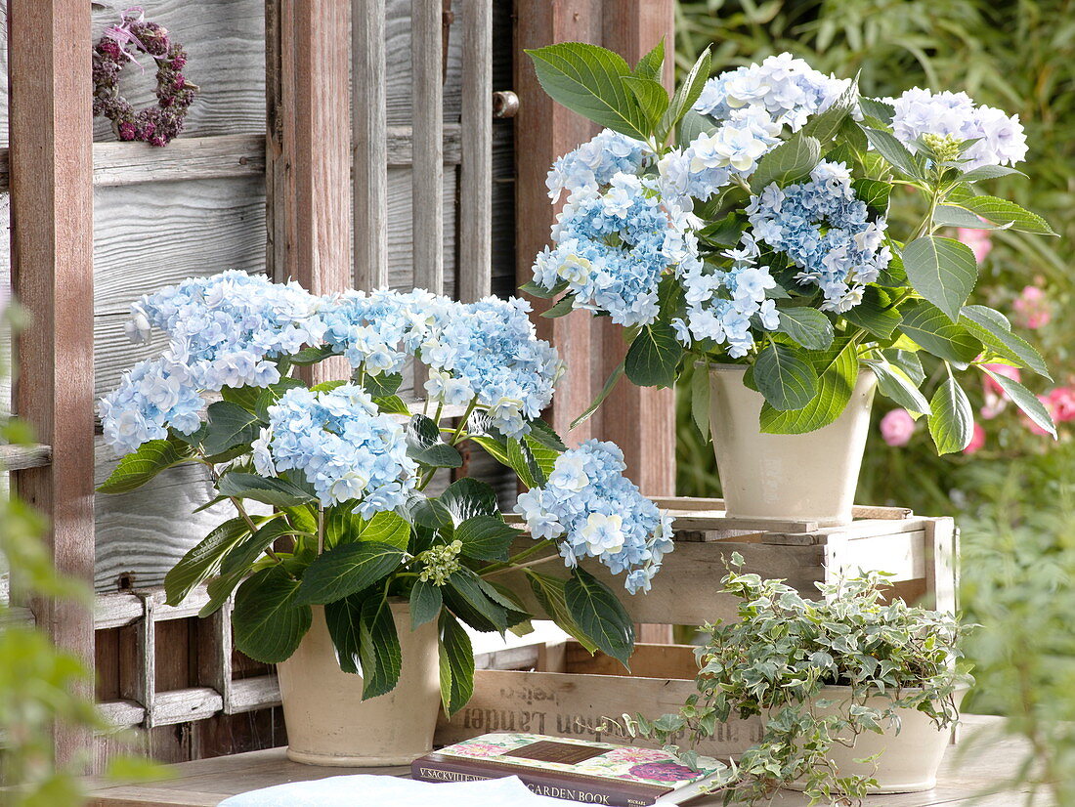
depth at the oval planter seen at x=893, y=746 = 6.5 ft.
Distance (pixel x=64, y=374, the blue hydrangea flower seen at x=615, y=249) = 1.8 ft.
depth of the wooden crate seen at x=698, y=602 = 6.9 ft.
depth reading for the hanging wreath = 7.3 ft.
